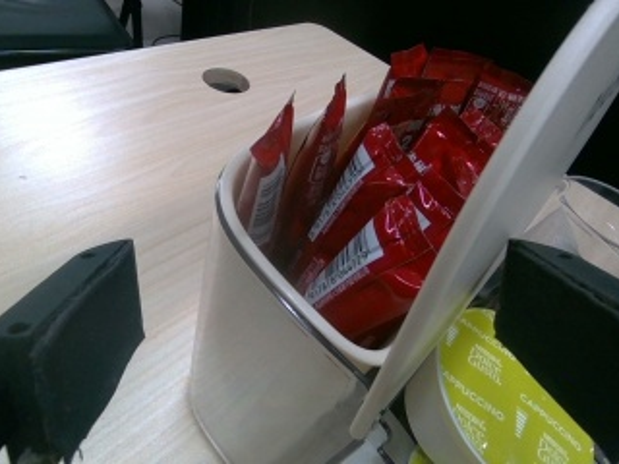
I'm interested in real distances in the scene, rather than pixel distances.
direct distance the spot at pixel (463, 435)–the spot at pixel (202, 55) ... 44.2 centimetres
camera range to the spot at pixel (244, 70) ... 45.0 centimetres
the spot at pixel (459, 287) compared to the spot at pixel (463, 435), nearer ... the spot at pixel (459, 287)
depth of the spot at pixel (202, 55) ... 44.5 centimetres
